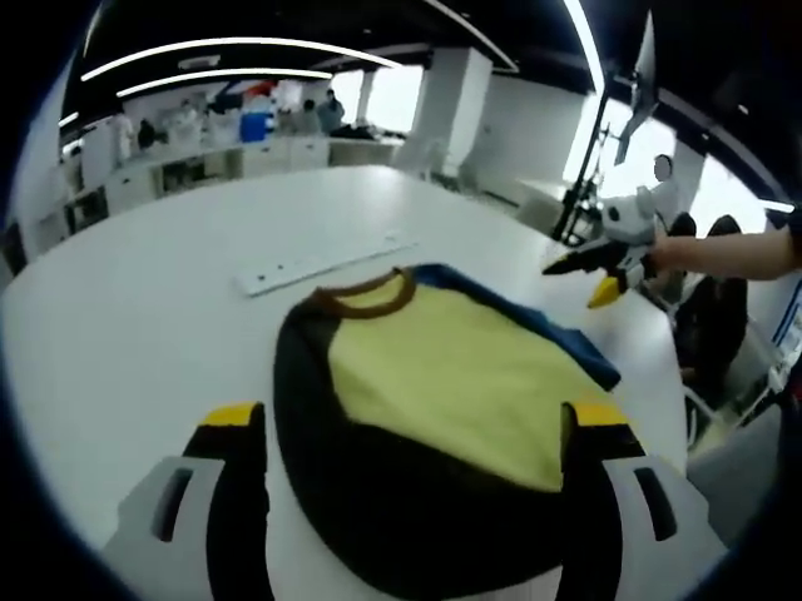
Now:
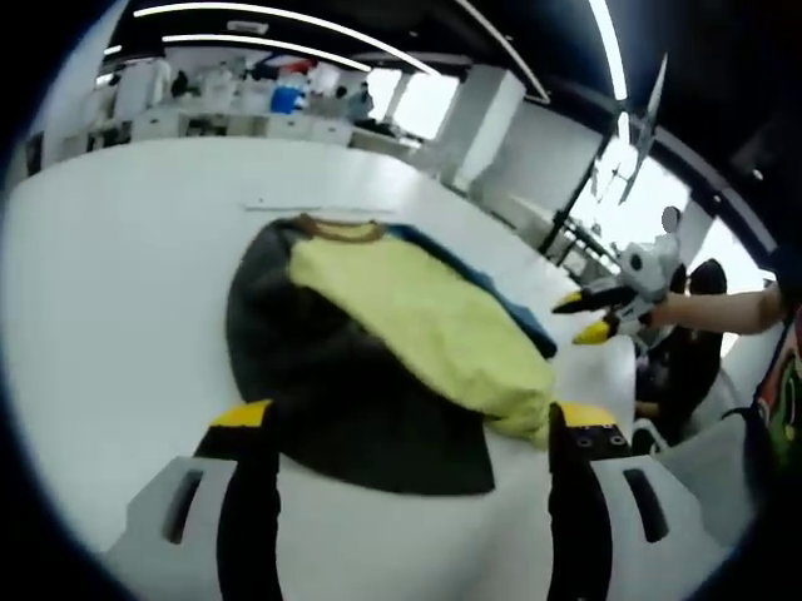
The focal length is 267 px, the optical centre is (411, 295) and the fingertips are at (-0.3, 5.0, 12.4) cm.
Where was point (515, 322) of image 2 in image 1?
[581, 366]
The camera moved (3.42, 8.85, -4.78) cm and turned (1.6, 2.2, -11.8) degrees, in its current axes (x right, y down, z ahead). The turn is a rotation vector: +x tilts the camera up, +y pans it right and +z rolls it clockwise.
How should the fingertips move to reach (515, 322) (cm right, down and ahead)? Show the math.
In image 1: (581, 366)
Lens distortion: too large to triangulate
Depth by eye ~ 29.9 cm
Right of the camera ~ 12.4 cm
Down from the camera ~ 3.2 cm
From the fingertips = (right, down, depth) - fingertips = (12.4, 3.2, 29.9) - (-0.3, 5.0, 12.4) = (12.7, -1.8, 17.5) cm
Between the fingers? no
